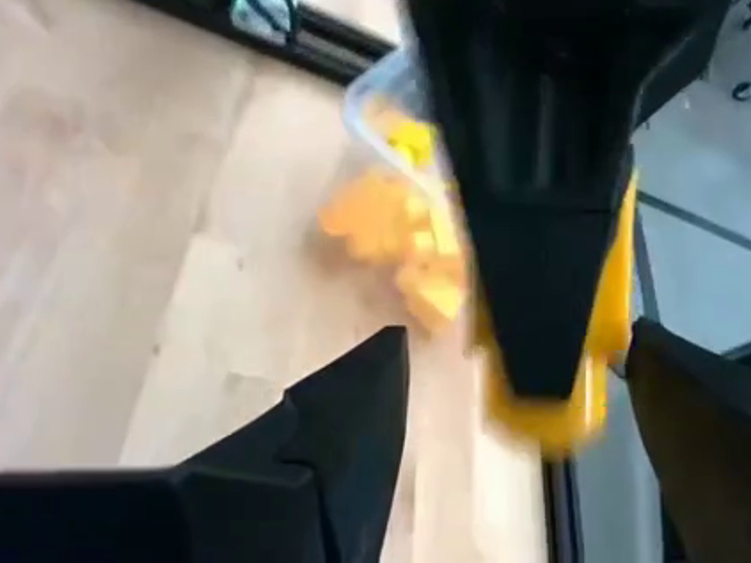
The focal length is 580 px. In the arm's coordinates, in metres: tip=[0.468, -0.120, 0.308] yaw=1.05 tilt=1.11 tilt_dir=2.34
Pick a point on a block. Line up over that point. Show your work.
Block: at (553, 420)
Going straight down, the gripper lands at: (516, 343)
Offset right in the image ≈ 0.010 m
Offset up in the image ≈ -0.012 m
Image right, in the arm's axes = (cos(yaw), sin(yaw)) = (cos(1.05), sin(1.05)) = (0.498, 0.867)
Image up, in the arm's axes = (-sin(yaw), cos(yaw)) = (-0.867, 0.498)
Move = offset right * image right + offset up * image up = 0.010 * (0.498, 0.867) + (-0.012) * (-0.867, 0.498) = (0.015, 0.003) m
New position = tip + move = (0.468, -0.120) + (0.015, 0.003) = (0.483, -0.117) m
Distance to move = sqrt(0.015^2 + 0.003^2) = 0.015 m
Already lined up (within 0.02 m)? 0.015 < 0.02, so yes
